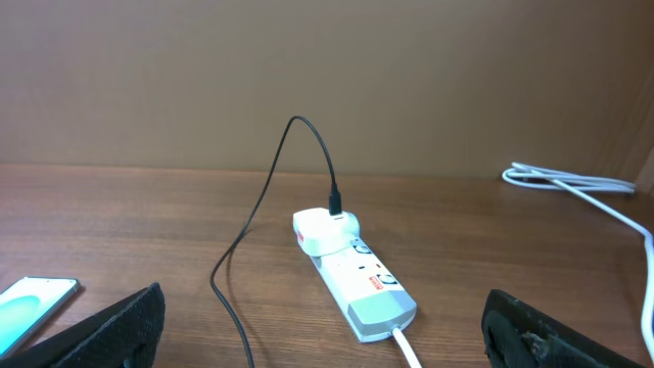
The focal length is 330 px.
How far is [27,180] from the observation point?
0.598 metres

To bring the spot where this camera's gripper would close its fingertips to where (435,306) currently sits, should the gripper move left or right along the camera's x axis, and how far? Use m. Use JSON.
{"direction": "right", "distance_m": 0.116}

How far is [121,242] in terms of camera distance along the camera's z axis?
43.2 centimetres

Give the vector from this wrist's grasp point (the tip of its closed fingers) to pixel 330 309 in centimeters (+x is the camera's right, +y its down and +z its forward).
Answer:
(0.7, 9.3, 24.1)

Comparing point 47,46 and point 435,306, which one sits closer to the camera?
point 435,306

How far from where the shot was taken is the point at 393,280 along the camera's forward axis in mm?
342

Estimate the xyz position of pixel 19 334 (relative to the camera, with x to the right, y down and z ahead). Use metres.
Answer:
(-0.271, 0.135, 0.294)

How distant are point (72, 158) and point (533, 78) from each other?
0.878 meters

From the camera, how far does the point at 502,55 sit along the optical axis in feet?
1.765

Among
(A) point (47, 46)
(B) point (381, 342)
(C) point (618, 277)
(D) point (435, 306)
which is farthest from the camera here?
(A) point (47, 46)

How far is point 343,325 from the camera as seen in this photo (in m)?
0.317

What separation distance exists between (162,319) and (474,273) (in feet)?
1.225

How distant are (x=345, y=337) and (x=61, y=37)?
2.177ft

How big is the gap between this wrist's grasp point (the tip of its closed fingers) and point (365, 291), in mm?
243

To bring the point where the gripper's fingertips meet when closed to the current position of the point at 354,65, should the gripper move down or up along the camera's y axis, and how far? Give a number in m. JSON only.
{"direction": "up", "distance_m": 0.233}

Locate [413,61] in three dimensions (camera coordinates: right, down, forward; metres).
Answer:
(0.149, -0.202, 0.551)

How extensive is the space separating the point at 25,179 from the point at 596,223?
3.170 feet

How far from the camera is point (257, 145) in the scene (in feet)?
2.069

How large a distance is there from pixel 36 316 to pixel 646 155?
91.9cm

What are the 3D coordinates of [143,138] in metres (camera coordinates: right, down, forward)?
(-0.348, -0.086, 0.637)

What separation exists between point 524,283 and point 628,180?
441 mm

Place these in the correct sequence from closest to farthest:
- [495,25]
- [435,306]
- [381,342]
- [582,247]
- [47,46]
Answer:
[381,342] < [435,306] < [582,247] < [495,25] < [47,46]

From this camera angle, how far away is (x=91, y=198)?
538 millimetres

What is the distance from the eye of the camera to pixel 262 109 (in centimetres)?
60.0

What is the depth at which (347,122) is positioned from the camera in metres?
0.602

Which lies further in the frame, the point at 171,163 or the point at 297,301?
the point at 171,163
